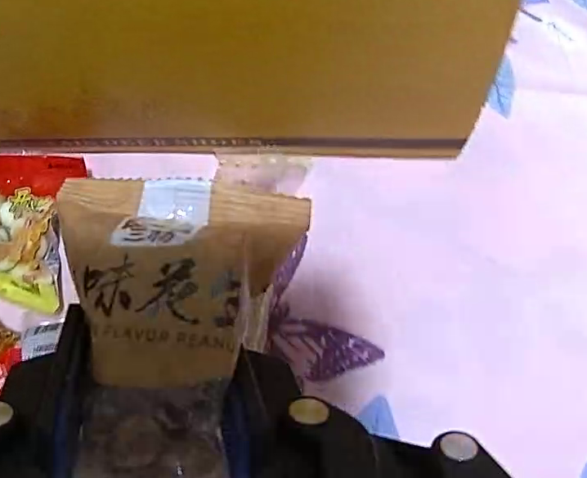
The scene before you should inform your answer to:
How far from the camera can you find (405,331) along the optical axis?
0.202 meters

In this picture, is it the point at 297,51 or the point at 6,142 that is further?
the point at 6,142

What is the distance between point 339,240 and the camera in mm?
215

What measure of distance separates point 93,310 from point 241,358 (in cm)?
3.1

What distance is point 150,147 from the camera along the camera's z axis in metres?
0.224

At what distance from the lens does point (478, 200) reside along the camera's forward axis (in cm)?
21.5

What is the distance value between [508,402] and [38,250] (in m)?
0.214

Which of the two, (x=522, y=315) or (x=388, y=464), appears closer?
(x=388, y=464)

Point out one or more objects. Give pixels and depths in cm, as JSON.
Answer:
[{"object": "brown peanut packet", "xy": [183, 278], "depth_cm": 9.4}, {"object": "yellow box", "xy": [159, 65], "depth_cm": 16.1}]

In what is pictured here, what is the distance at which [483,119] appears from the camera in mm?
226

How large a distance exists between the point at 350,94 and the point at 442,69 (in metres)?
0.036

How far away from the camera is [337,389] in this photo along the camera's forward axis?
0.646 feet

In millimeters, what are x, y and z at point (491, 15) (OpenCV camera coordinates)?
(62, -61, 128)

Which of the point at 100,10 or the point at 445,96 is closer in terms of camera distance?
the point at 100,10

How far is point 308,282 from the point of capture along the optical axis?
210 millimetres

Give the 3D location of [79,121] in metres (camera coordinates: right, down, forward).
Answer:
(-0.093, -0.052, 0.202)

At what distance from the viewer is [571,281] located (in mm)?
201

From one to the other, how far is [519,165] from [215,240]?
176mm
